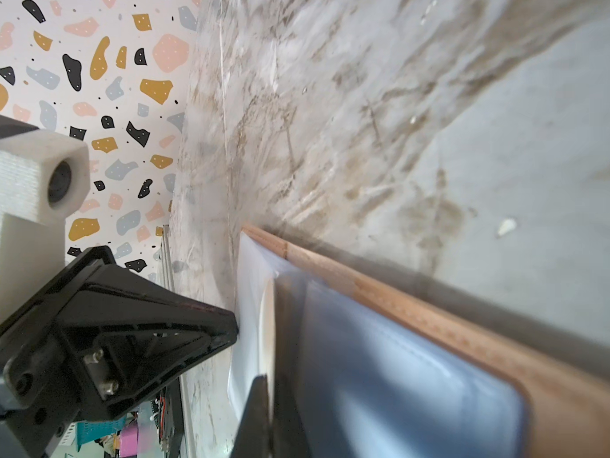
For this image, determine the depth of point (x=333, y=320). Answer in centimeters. Approximately 9.8 centimeters.
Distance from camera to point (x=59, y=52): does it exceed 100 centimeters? No
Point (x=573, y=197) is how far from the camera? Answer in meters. I'd say 0.058 meters.
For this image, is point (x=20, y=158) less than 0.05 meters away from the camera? No
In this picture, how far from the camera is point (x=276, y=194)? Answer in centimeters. Its depth is about 15.7 centimeters.
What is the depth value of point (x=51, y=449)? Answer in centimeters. It's 12.2 centimeters away.
